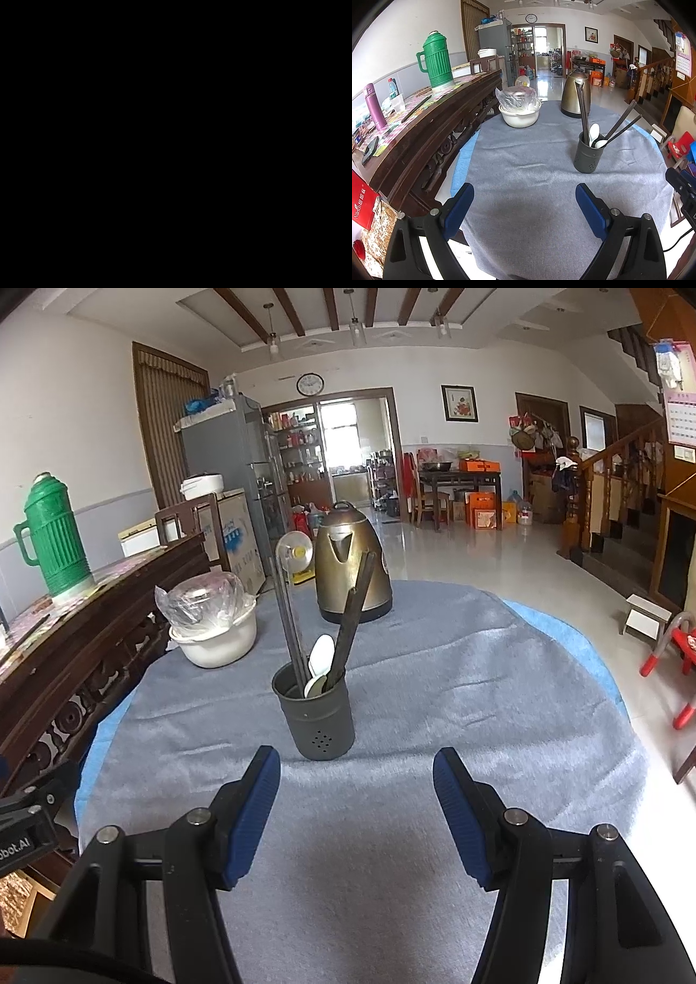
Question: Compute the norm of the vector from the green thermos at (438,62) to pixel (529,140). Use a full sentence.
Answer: The distance from the green thermos at (438,62) to pixel (529,140) is 56.0 centimetres.

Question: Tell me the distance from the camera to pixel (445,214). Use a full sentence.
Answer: Relative to the camera, pixel (445,214) sits at a depth of 6.4 centimetres.

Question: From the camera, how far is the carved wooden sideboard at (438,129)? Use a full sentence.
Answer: The carved wooden sideboard at (438,129) has a depth from the camera of 35.6 centimetres.

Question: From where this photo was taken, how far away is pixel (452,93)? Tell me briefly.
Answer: Judging by eye, pixel (452,93) is 40.9 centimetres from the camera.

